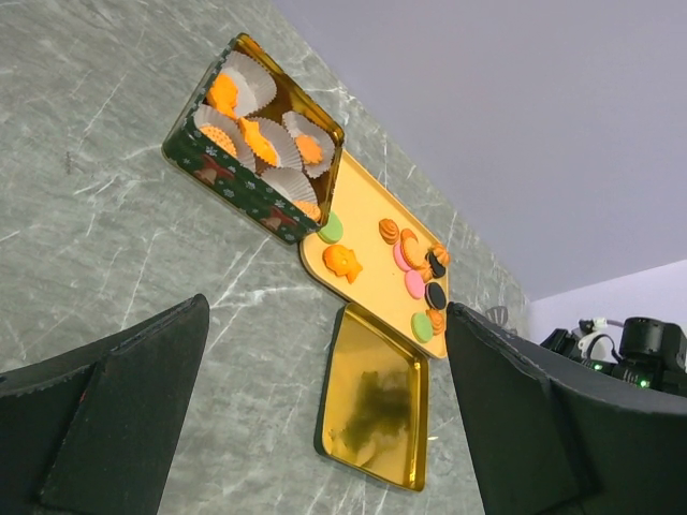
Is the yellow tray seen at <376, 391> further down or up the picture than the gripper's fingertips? Down.
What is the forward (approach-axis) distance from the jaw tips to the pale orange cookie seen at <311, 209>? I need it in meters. 0.261 meters.
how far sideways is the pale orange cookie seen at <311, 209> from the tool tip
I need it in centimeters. Left by 3.1 centimeters.
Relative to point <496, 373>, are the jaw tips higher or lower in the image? Higher.
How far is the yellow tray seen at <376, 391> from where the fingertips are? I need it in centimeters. 38.0 centimeters.
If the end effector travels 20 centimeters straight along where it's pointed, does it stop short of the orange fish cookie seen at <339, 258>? Yes.
